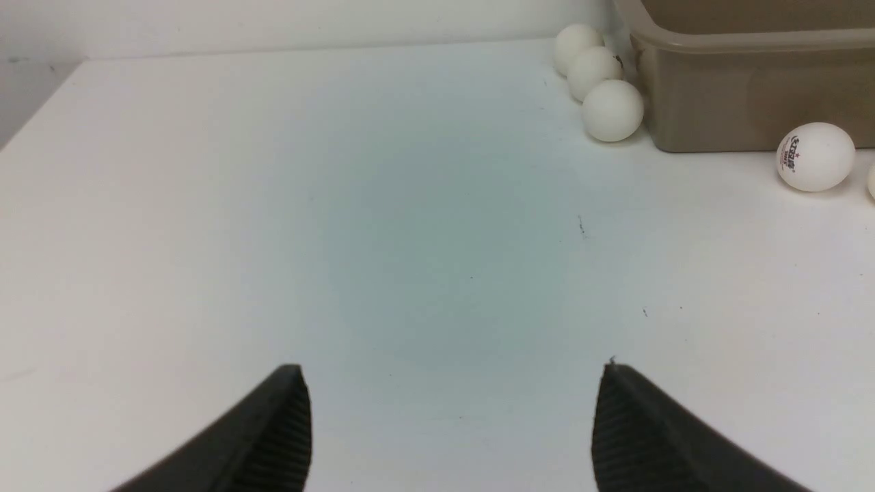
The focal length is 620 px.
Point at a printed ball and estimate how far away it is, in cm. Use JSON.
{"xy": [815, 156], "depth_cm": 36.6}
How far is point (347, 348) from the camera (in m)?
0.311
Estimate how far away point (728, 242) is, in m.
0.364
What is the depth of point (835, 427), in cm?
27.4
